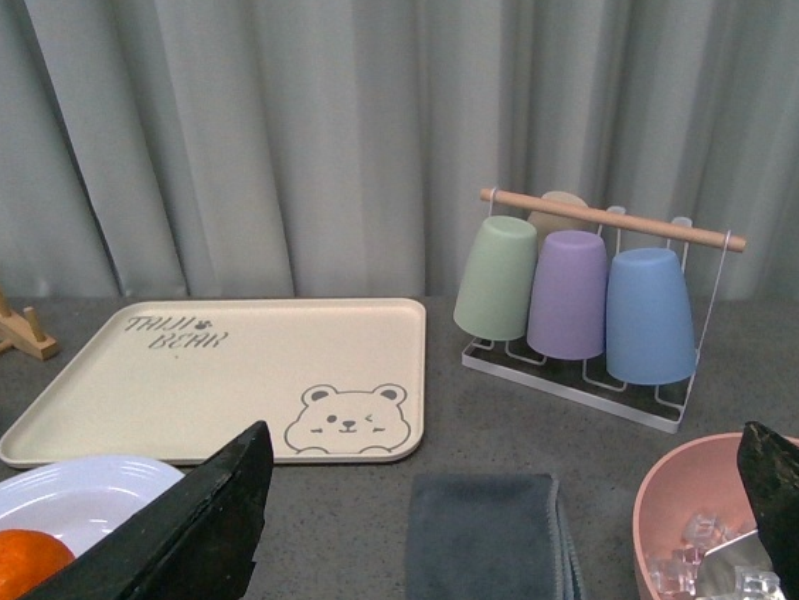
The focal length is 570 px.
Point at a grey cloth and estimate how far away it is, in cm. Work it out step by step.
Location: (493, 568)
Edge pixels: (405, 554), (575, 554)
Span in the image = 575 - 405 = 170 px
Real span ≈ 12.5 cm
Distance from the camera = focal length * real span / span in the image = 570 * 12.5 / 170 = 41.9 cm
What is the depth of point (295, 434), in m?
0.532
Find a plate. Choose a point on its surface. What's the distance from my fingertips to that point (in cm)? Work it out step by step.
Where the fingertips would meet: pixel (492, 436), depth ≈ 10.0 cm
Plate: pixel (172, 379), depth ≈ 61.1 cm
Forward = object depth - fingertip depth = 61.1 - 10.0 = 51.1 cm
Right of the fingertips ≈ -30.8 cm
Down from the fingertips ≈ 5.4 cm
Distance = sqrt(forward^2 + right^2 + down^2) = sqrt(51.1^2 + (-30.8)^2 + 5.4^2) = 59.9 cm
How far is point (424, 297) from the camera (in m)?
0.766
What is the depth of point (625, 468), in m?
0.492
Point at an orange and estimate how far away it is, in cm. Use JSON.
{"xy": [30, 556], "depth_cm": 35.2}
